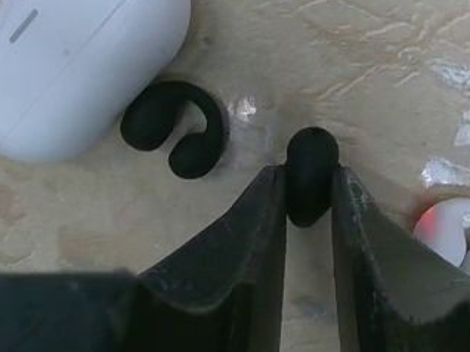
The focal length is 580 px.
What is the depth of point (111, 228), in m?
0.17
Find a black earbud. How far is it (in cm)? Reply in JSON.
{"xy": [150, 122], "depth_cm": 14.9}
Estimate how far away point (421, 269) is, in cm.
8.1
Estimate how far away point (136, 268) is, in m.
0.17
